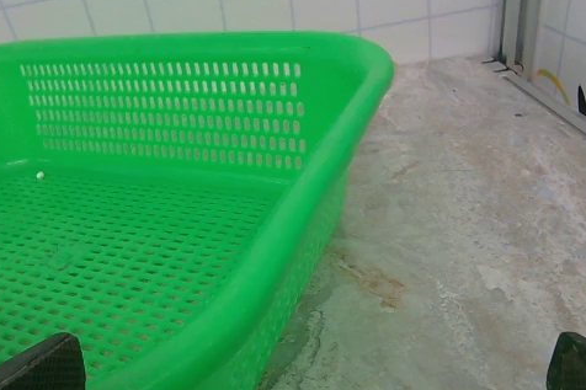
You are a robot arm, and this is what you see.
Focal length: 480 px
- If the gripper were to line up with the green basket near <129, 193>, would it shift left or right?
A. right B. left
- B. left
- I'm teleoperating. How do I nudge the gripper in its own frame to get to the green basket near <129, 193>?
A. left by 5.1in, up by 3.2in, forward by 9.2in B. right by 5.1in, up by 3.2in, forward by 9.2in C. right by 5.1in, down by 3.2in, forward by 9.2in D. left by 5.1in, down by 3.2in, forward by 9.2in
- D. left by 5.1in, down by 3.2in, forward by 9.2in
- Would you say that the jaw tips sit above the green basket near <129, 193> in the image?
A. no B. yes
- A. no
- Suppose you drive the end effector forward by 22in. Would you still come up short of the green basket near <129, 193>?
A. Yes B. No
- B. No
